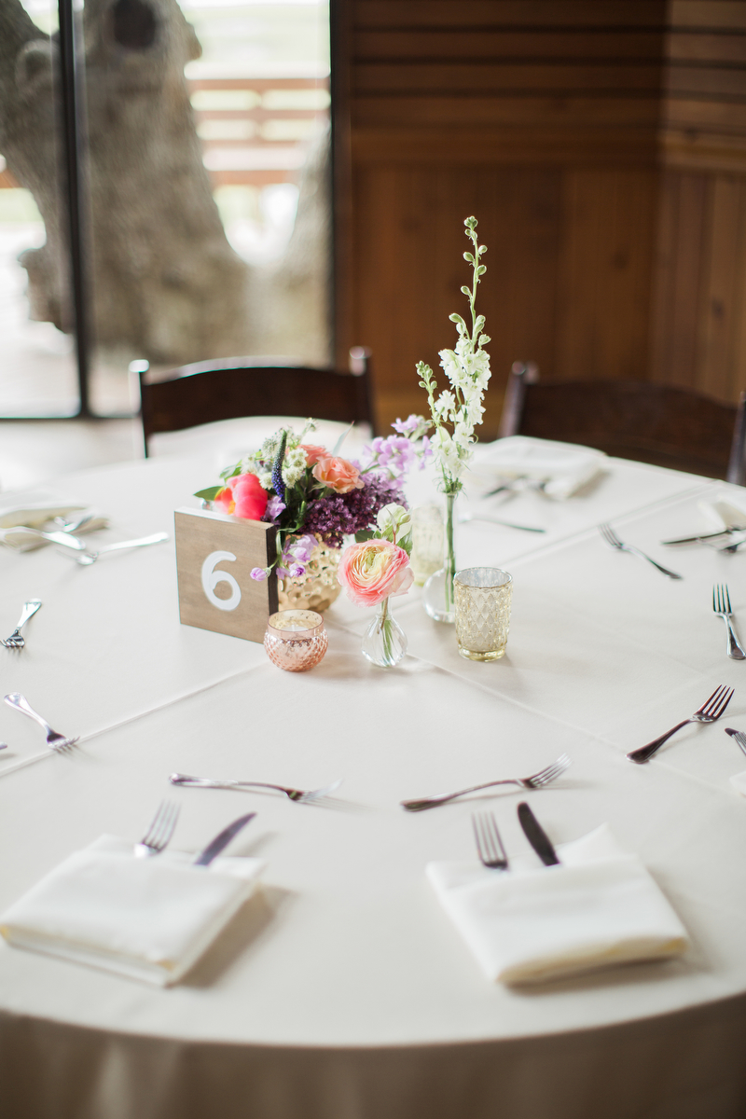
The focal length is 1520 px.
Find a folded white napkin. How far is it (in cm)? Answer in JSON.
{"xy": [560, 912], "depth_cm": 125.5}
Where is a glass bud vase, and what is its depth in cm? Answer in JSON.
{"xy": [443, 576], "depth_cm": 173.4}
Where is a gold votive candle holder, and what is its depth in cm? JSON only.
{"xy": [482, 611], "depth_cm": 163.5}
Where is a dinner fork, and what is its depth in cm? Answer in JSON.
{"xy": [258, 784], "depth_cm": 141.2}
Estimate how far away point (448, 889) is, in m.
1.281
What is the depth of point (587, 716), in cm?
154.2
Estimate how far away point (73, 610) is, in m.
1.777
